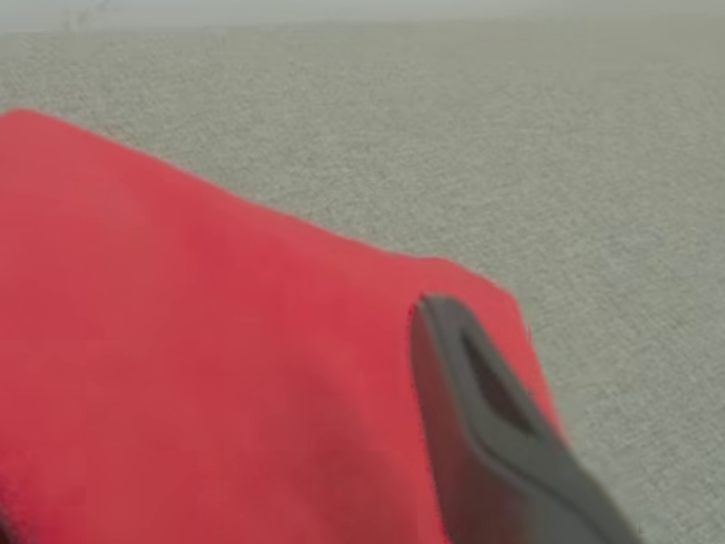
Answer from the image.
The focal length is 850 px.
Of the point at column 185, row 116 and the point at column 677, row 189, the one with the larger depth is the point at column 677, row 189.
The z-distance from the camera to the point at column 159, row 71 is 36.9 cm.
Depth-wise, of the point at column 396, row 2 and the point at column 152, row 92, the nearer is the point at column 152, row 92.
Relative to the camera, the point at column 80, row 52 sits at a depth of 36.8 cm.
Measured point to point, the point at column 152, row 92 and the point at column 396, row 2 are 52.9 cm apart.
